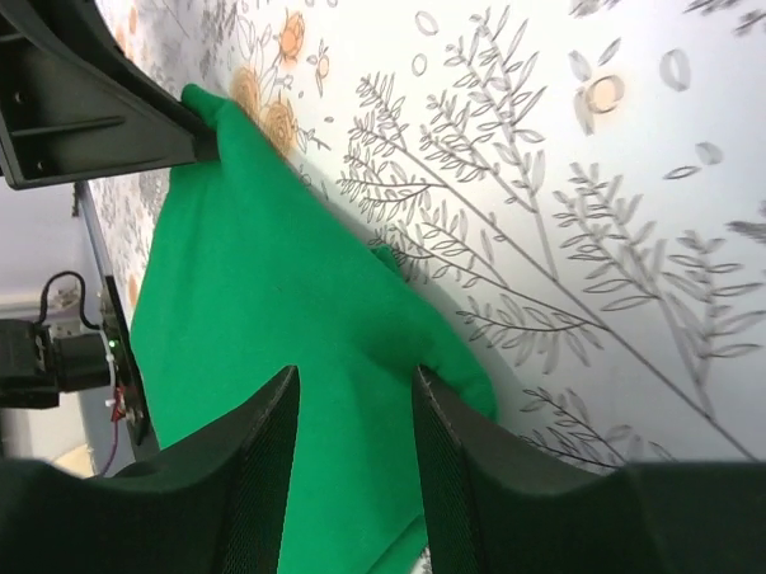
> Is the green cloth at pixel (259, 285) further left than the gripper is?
Yes
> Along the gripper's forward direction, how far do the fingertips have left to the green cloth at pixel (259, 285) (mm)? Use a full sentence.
Along the gripper's pointing direction, the green cloth at pixel (259, 285) lies ahead of the fingertips by 64 mm.
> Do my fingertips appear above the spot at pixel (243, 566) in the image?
Yes.
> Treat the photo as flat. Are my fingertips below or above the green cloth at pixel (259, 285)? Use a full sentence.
The fingertips appear below the green cloth at pixel (259, 285) in the photo.
